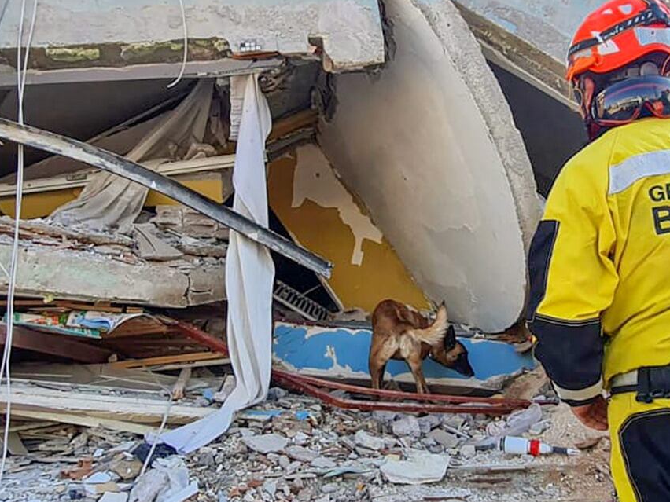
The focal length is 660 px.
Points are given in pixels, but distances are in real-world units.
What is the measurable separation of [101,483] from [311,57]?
2385 millimetres

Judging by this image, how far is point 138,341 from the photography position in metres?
4.05

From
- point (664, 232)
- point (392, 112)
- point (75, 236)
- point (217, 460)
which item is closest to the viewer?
point (664, 232)

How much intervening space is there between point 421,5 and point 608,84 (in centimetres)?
159

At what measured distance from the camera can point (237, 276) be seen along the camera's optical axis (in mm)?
3485

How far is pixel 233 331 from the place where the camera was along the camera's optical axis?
342 centimetres

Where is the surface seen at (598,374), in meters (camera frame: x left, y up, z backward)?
(-0.80, -0.38, -2.04)

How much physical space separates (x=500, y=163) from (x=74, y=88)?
117 inches

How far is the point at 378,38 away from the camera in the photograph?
11.5 feet

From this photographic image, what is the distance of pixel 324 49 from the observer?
353cm

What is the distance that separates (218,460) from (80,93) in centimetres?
298

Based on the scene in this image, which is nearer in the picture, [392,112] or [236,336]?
[236,336]

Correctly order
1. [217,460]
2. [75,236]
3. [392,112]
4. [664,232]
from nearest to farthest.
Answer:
1. [664,232]
2. [217,460]
3. [75,236]
4. [392,112]

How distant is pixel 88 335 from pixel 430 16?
258 centimetres

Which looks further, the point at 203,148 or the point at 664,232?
the point at 203,148

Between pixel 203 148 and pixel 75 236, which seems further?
pixel 203 148

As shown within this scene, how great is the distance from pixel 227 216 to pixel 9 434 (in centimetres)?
166

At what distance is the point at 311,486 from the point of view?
2828 millimetres

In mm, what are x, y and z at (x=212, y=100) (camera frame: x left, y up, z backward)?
(886, 1088, -4770)

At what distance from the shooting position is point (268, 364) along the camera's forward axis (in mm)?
3496

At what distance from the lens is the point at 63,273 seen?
337 cm

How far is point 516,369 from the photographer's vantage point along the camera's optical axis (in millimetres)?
4195

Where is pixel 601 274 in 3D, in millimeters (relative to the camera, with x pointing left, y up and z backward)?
(-793, -71, -1996)
